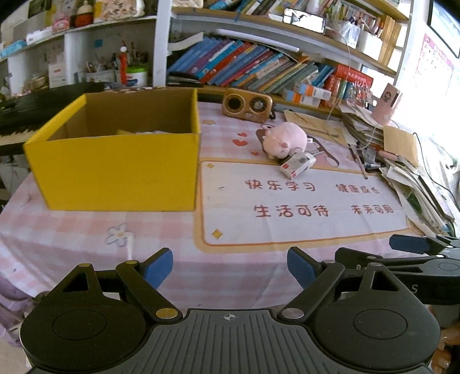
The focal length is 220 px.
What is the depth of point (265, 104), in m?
0.54
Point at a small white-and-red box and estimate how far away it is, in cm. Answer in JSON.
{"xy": [296, 165], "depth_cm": 38.5}
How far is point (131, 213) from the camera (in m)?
0.27
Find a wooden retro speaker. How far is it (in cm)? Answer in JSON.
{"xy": [247, 104], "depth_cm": 54.8}
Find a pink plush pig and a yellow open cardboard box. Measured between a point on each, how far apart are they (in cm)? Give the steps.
Pink plush pig: pixel (285, 138), depth ≈ 38.8 cm
Yellow open cardboard box: pixel (115, 170), depth ≈ 22.5 cm
Difference across the image ≈ 25.1 cm
Depth difference = 38.8 - 22.5 = 16.3 cm
Straight-line distance = √(difference across the image² + depth difference²) = √(25.1² + 16.3²) = 29.9 cm
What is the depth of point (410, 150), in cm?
54.2
